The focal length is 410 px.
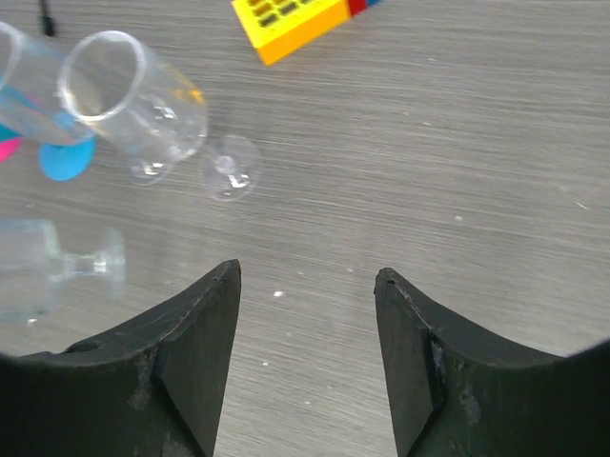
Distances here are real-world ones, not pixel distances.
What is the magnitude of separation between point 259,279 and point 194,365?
0.288 metres

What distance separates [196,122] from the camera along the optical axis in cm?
29.2

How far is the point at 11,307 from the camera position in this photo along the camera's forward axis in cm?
26.9

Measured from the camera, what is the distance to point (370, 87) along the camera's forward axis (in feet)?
1.284

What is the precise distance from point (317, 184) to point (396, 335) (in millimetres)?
284

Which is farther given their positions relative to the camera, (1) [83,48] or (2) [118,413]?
(1) [83,48]

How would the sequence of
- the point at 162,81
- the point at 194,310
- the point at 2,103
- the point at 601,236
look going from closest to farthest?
the point at 194,310 → the point at 162,81 → the point at 2,103 → the point at 601,236

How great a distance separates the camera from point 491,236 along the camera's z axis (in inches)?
13.31

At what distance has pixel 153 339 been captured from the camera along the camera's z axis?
82mm

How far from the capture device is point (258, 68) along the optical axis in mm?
427

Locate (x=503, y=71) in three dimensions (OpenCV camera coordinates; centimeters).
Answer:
(17.7, -14.0, 36.1)

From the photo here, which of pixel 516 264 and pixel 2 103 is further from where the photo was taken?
pixel 516 264

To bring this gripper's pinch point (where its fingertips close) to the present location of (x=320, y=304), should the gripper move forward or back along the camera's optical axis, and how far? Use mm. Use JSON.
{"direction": "forward", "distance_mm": 215}

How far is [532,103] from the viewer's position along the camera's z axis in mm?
349

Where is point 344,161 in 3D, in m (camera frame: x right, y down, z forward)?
(0.037, -0.063, 0.384)

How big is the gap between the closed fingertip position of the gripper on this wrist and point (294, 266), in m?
0.229

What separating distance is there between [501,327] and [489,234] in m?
0.076

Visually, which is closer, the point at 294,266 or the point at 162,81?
the point at 162,81

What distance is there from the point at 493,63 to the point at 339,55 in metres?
0.143

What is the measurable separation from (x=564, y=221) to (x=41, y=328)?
0.513 meters

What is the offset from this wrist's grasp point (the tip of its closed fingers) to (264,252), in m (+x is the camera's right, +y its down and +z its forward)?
(-0.038, 0.005, 0.238)

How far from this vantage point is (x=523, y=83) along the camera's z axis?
355 mm

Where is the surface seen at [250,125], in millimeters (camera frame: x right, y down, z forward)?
(-55, -104, 417)

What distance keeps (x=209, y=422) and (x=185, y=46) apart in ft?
1.454

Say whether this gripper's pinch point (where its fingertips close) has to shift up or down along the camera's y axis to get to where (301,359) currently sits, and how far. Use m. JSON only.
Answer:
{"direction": "down", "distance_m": 0.097}

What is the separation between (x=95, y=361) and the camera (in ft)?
0.211

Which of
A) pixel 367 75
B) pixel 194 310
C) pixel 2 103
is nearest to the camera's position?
pixel 194 310
